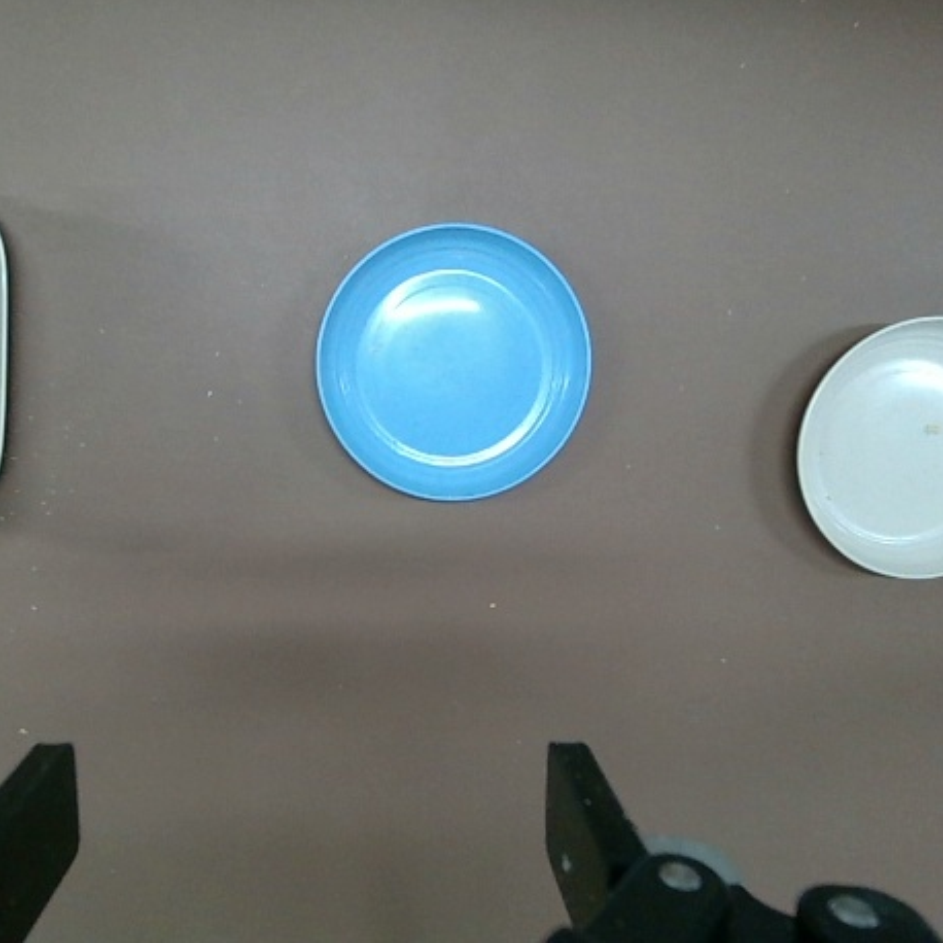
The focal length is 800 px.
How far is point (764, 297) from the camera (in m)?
0.60
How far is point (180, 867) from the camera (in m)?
0.64
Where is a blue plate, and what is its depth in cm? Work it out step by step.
Pixel: (451, 344)
Edge pixels: (453, 225), (453, 499)
Apparent size = 499 - 225 = 274 px
Actual size ~ 19.9 cm
Depth = focal length * actual size / apparent size = 800 * 19.9 / 274 = 58.1 cm
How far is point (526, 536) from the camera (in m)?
0.62
